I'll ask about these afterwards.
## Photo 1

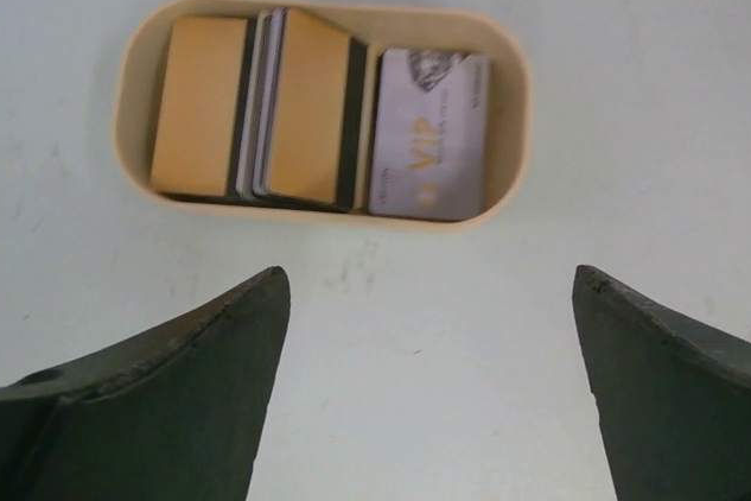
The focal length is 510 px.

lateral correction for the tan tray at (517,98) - Right: 1.6 in
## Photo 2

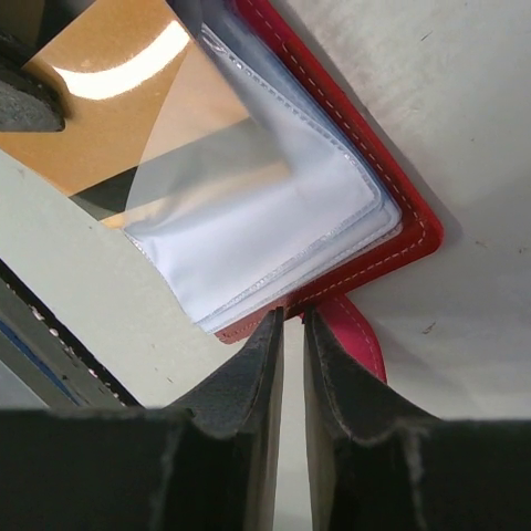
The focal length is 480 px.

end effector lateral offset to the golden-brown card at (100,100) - Left: 1.8 in
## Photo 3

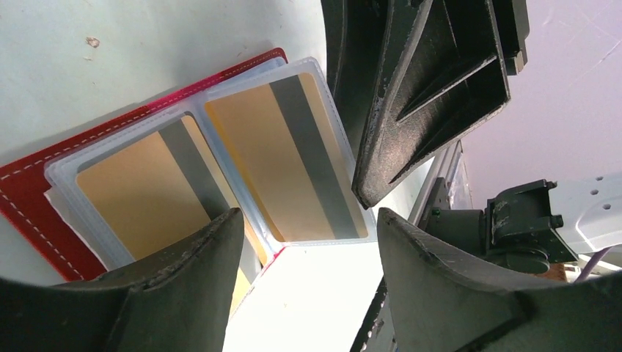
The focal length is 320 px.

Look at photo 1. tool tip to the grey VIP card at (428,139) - 4.7 in
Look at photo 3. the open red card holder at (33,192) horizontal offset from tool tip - Left: 3.2 in
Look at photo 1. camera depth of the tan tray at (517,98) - 9.3 in
